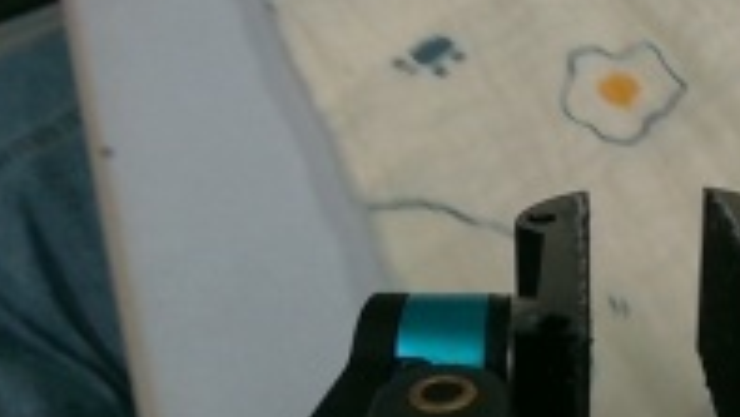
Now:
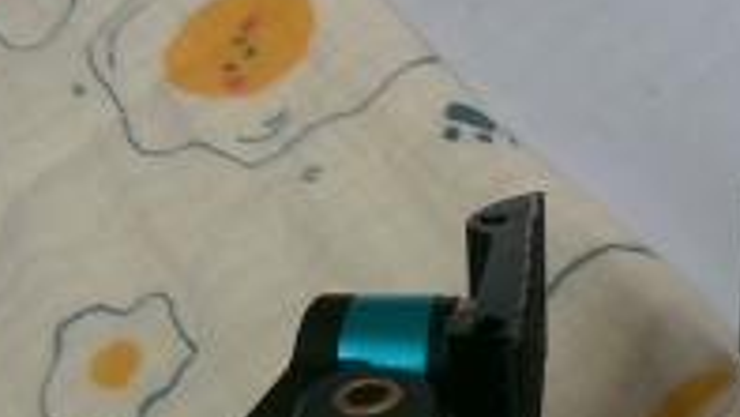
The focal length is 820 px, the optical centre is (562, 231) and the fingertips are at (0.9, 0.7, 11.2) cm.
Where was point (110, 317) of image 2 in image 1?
[606, 58]
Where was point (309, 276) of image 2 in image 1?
out of view
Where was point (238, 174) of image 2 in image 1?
out of view
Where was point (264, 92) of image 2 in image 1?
out of view
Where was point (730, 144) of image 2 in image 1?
out of view
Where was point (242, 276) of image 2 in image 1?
[716, 31]
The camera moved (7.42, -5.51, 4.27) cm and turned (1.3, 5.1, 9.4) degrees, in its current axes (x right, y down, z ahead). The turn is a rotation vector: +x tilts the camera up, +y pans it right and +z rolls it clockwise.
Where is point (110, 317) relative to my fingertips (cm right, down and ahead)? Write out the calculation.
Same point in image 1: (606, 58)
Lens distortion: small
Corrected for the turn = (606, 58) rotated by (-1.3, -5.1, -9.4) degrees = (506, 78)
Shift in x = 506 − 110 = 396 px
Pixels from centre = 506 − 562 = -56 px
Depth = (focal length × move right − pixels from centre × move ahead) ÷ shift = (820 × 7.42 − (-56) × 4.27) ÷ 396 = (6084.4 − (-239.12)) ÷ 396 = 6323.52 ÷ 396 = 16.0 cm
Right of the camera = (x − centre x) × depth ÷ focal length = (110 − 562) × 16.0 ÷ 820 = -8.8 cm
Down from the camera = (y − centre y) × depth ÷ focal length = (317 − 231) × 16.0 ÷ 820 = 1.7 cm
Offset = (right, down, depth) − fingertips = (-8.8, 1.7, 16.0) − (0.9, 0.7, 11.2) = (-9.7, 1.0, 4.8) cm
Between the fingers? no
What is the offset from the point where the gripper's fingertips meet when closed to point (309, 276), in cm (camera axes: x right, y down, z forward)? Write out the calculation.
Same point in image 1: out of view, so can't triangulate
Depth ≈ 15.4 cm
Right of the camera = (x − centre x) × depth ÷ focal length = (309 − 562) × 15.4 ÷ 820 = -4.8 cm
Down from the camera = (y − centre y) × depth ÷ focal length = (276 − 231) × 15.4 ÷ 820 = 0.8 cm
Offset = (right, down, depth) − fingertips = (-4.8, 0.8, 15.4) − (0.9, 0.7, 11.2) = (-5.7, 0.1, 4.2) cm
Between the fingers? no
